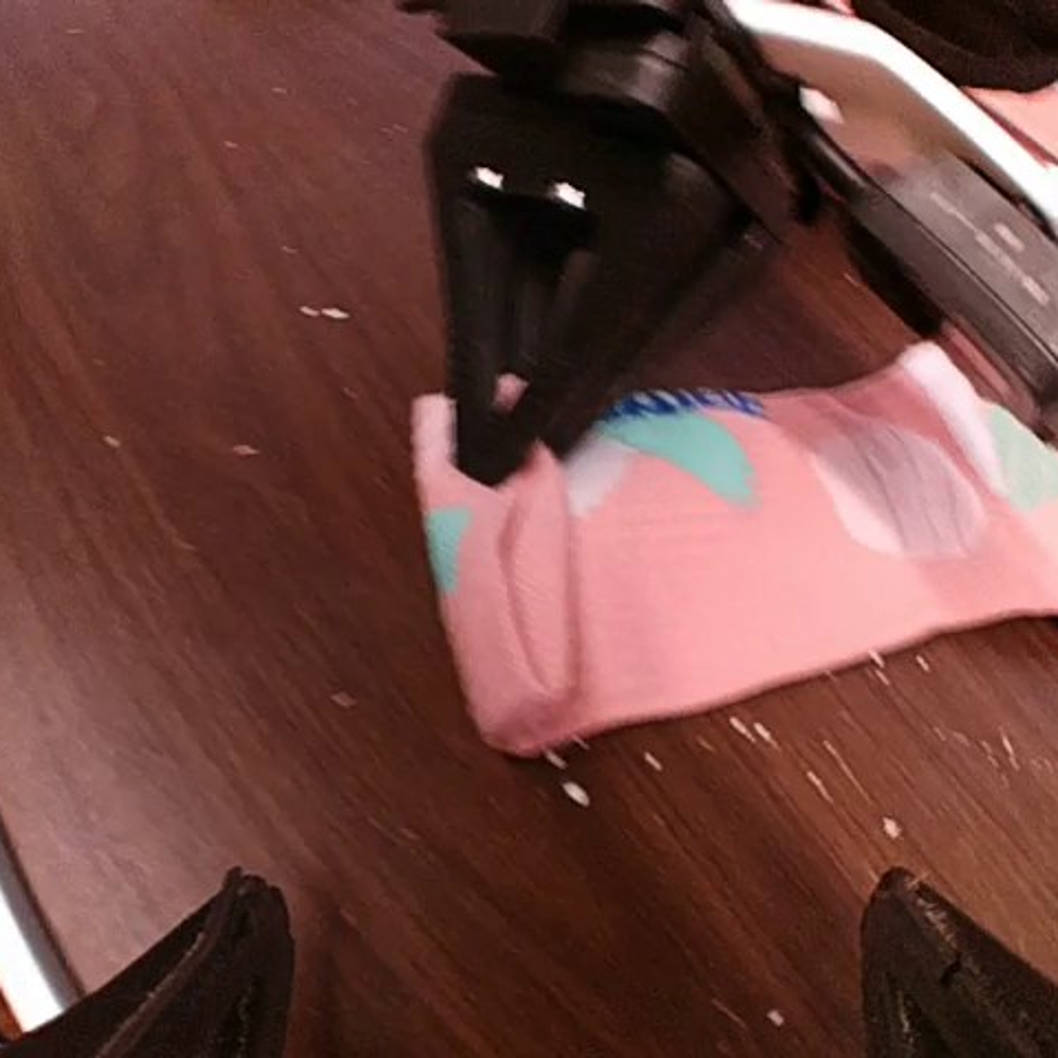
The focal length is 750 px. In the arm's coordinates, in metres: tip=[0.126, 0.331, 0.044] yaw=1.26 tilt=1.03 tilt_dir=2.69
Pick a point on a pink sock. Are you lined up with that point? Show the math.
Pink sock: pixel (730, 545)
Going straight down, the gripper lands at: (524, 938)
Error right in the image ≈ 0.045 m
Error up in the image ≈ 0.086 m
Image right, in the arm's axes = (cos(yaw), sin(yaw)) = (cos(1.26), sin(1.26)) = (0.306, 0.952)
Image up, in the arm's axes = (-sin(yaw), cos(yaw)) = (-0.952, 0.306)
Move = error right * image right + error up * image up = 0.045 * (0.306, 0.952) + 0.086 * (-0.952, 0.306) = (-0.068, 0.069) m
New position = tip + move = (0.126, 0.331) + (-0.068, 0.069) = (0.058, 0.400) m
Distance to move = sqrt((-0.068)^2 + 0.069^2) = 0.097 m
Lined up (within 0.02 m)? 0.097 >= 0.02, so no
